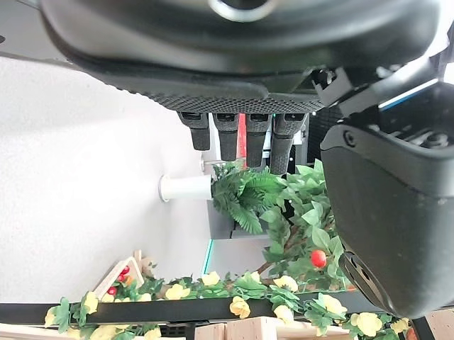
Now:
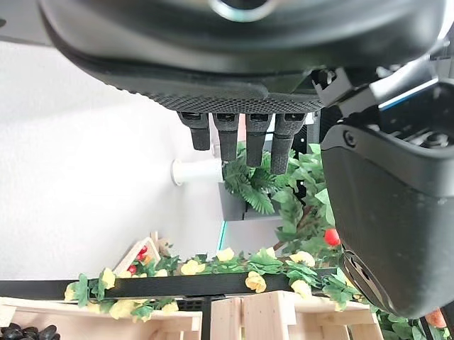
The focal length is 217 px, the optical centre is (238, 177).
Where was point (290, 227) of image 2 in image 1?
[277, 247]
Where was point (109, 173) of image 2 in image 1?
[95, 188]
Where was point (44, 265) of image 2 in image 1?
[19, 285]
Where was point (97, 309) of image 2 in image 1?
[77, 335]
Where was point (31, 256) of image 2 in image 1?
[7, 275]
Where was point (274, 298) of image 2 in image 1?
[257, 324]
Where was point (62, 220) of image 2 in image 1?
[41, 237]
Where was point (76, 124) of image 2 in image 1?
[66, 138]
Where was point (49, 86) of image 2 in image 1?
[41, 100]
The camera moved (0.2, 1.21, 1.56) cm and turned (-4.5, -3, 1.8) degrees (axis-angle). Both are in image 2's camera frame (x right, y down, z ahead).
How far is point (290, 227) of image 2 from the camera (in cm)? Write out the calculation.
Match in image 1: (277, 247)
Lens distortion: small
With the camera's turn undone = (277, 247) rotated by (4.5, 3, -1.8) degrees = (290, 228)
Parallax in y = 228 − 227 = 1 px, too small to triangulate
Estimated depth ≈ 127.6 cm
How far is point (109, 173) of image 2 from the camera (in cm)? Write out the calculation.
Match in image 1: (95, 188)
Lens distortion: small
With the camera's turn undone = (95, 188) rotated by (4.5, 3, -1.8) degrees = (111, 175)
Parallax in x = 111 − 109 = 2 px, too small to triangulate
Estimated depth ≈ 113.6 cm
